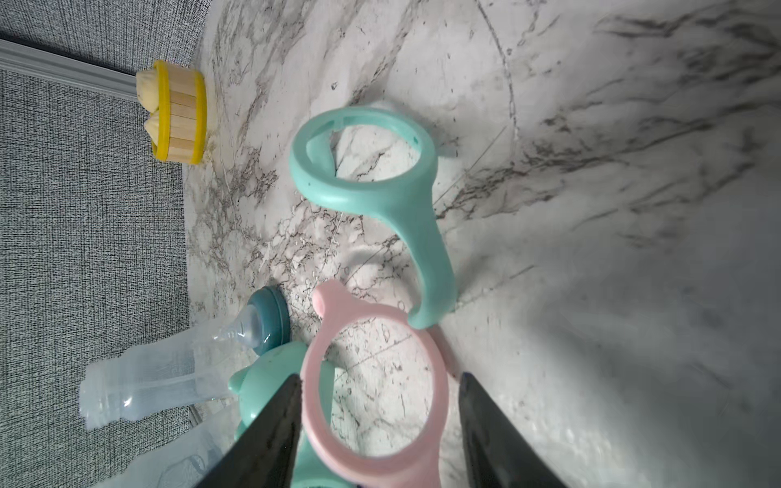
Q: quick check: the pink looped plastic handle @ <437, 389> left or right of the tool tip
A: right
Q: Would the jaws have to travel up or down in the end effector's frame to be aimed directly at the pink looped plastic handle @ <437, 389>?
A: down
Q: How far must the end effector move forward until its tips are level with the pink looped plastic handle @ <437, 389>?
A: 2.3 cm
